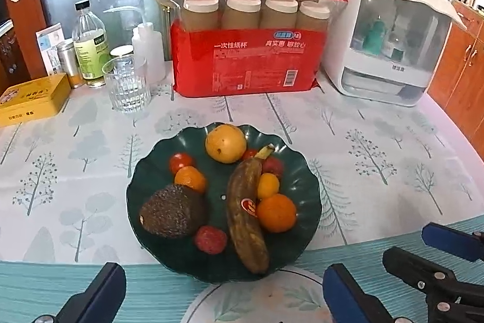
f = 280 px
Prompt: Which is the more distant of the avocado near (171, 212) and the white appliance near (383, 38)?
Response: white appliance

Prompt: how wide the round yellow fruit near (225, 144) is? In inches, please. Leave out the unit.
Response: 2.2

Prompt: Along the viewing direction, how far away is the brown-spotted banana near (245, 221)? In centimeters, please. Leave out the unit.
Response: 29.0

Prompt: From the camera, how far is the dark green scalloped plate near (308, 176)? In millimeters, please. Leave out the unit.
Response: 351

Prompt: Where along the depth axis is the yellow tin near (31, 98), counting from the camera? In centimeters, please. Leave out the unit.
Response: 43.9

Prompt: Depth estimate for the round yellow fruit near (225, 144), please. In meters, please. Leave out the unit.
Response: 0.352

